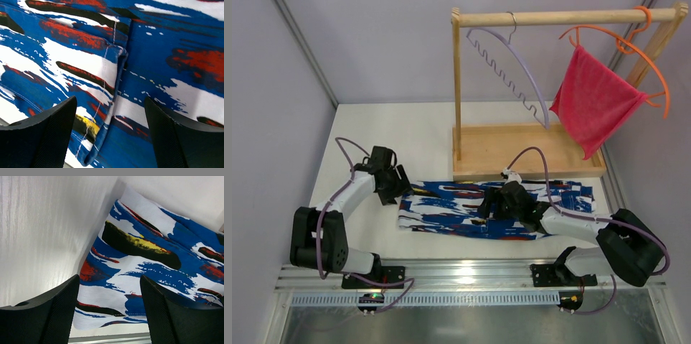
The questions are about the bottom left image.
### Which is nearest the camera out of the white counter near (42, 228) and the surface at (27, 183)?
The surface at (27, 183).

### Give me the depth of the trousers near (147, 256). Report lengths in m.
0.186m.

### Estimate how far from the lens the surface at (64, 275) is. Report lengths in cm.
18.1cm.

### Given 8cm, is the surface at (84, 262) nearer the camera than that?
No.

